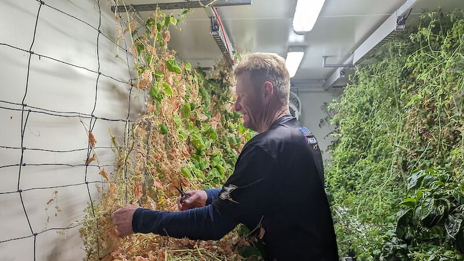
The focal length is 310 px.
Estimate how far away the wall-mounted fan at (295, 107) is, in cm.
434.8
